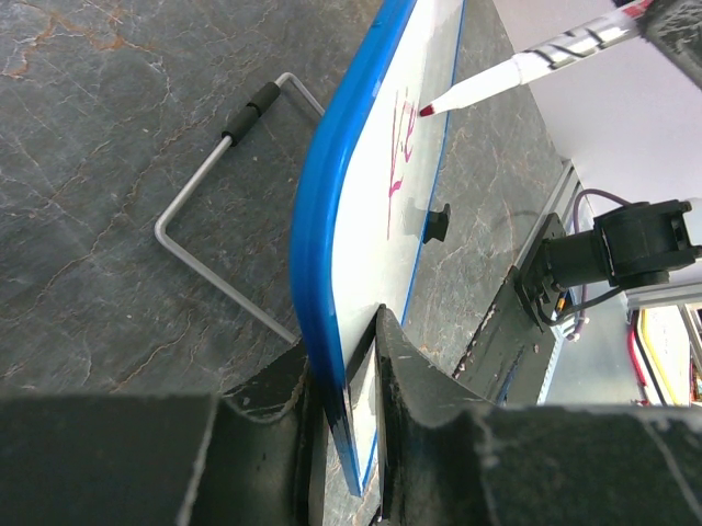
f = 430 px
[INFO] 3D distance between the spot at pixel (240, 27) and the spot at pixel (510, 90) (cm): 46.4
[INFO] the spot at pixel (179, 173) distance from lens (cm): 22.0
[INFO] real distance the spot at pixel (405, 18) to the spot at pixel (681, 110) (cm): 73.3
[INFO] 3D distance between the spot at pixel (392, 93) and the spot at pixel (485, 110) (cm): 48.5
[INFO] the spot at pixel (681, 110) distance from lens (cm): 62.7
